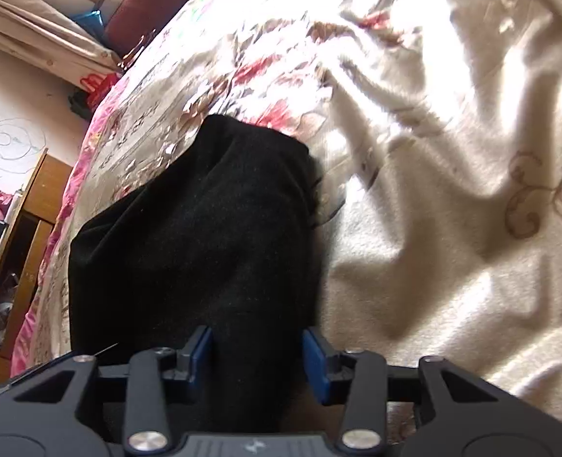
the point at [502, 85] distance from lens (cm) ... 15.2
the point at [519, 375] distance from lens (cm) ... 10.5
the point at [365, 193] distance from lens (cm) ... 19.1
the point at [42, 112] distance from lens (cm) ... 208.5
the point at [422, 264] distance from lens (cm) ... 15.5
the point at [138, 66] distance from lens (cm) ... 116.3
